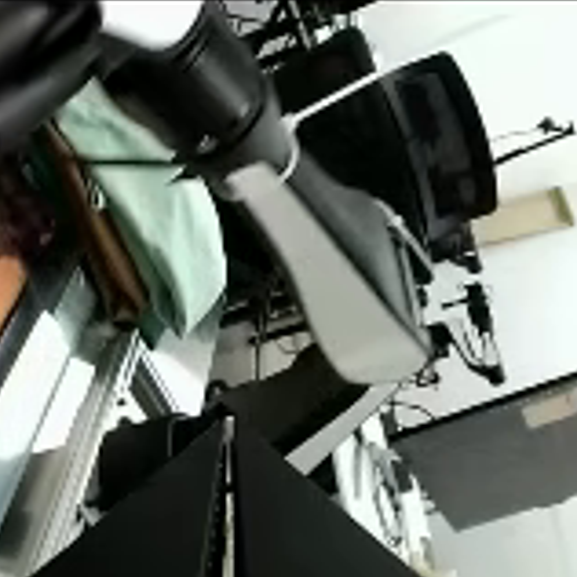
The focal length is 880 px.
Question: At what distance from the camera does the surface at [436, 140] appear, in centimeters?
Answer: 176.0cm

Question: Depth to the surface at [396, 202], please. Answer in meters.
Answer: 1.713m

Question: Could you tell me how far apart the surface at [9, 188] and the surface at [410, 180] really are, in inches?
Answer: 40.9in

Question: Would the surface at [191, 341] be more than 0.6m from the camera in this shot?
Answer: Yes

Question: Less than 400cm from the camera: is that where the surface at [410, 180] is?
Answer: Yes

